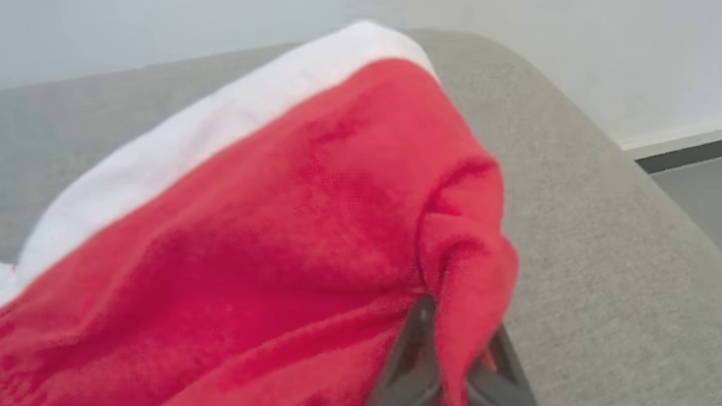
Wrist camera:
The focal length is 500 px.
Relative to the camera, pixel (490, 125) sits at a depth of 0.290 meters.
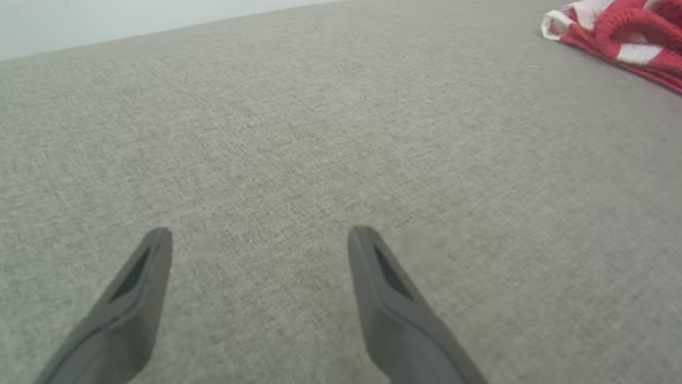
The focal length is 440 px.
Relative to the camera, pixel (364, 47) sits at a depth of 0.269 meters.
